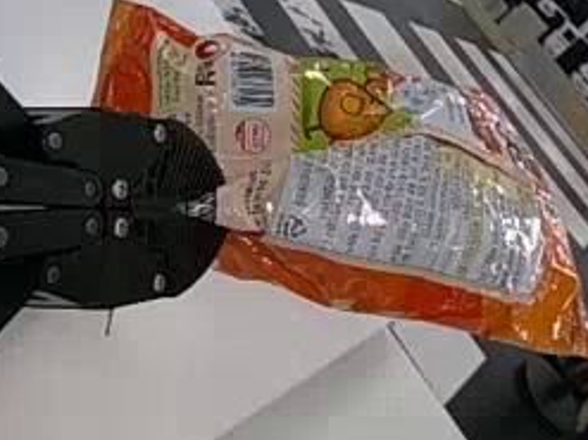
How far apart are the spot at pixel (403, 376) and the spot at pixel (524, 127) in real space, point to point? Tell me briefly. 4.48 m or so.
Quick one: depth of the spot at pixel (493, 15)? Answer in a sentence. The camera is 6.10 m from the spot at pixel (493, 15).
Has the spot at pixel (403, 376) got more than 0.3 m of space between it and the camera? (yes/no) yes
